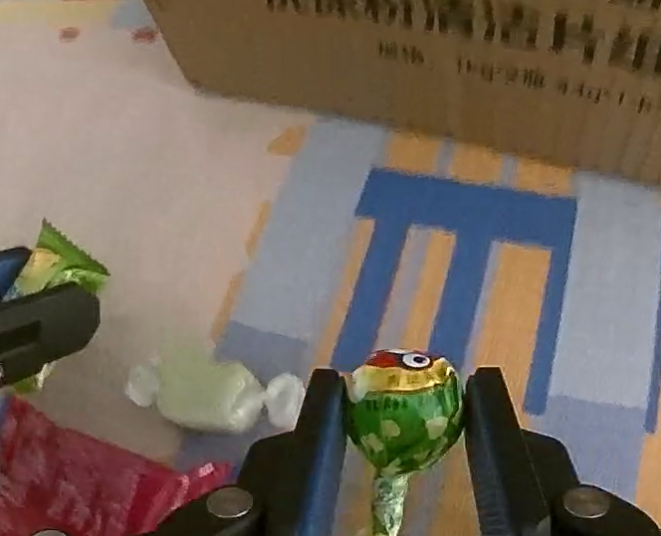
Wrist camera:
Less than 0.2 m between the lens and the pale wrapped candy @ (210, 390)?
yes
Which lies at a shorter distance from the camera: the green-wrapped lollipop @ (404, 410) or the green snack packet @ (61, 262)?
the green-wrapped lollipop
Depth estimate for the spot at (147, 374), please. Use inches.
around 6.2 in
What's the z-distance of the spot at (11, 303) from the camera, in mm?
around 127 mm
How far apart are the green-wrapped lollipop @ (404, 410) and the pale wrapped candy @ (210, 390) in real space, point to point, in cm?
around 6.0 cm
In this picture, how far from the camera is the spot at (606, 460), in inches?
around 4.9 in
